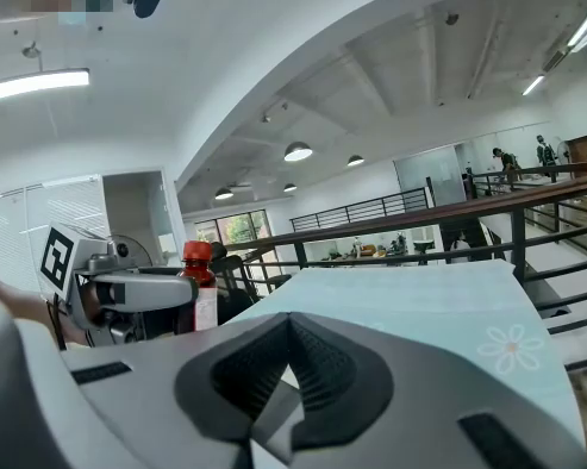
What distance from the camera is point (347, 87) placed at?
3218 millimetres

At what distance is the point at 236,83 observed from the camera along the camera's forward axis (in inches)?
48.09

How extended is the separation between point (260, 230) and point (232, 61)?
18.588 ft

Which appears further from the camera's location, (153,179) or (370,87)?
(370,87)

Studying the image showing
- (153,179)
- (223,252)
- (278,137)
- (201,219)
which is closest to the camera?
(223,252)

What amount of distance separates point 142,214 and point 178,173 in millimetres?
1880

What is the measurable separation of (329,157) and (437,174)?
3.859m

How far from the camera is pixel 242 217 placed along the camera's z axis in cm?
617.2

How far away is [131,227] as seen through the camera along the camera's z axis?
10.125 feet

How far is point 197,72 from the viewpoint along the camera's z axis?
1.609m

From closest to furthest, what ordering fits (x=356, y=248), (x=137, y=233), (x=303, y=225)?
1. (x=137, y=233)
2. (x=356, y=248)
3. (x=303, y=225)

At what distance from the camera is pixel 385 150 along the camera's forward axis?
535.6 centimetres

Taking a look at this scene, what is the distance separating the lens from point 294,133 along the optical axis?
4.639 meters

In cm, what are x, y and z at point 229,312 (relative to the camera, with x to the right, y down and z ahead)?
(-46.4, 57.4, 122.6)

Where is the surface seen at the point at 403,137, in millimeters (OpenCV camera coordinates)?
(3573, -3083, 4841)

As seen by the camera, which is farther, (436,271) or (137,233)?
(137,233)

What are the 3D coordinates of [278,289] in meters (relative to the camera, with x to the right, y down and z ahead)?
(-0.082, 0.298, 0.946)

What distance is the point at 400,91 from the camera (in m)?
3.466

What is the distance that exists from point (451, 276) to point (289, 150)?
9.342 ft

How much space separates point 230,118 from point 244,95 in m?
0.305

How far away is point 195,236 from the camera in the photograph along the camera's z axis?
5.134 metres

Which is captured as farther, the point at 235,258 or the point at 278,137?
the point at 278,137

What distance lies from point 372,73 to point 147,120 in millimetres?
4407
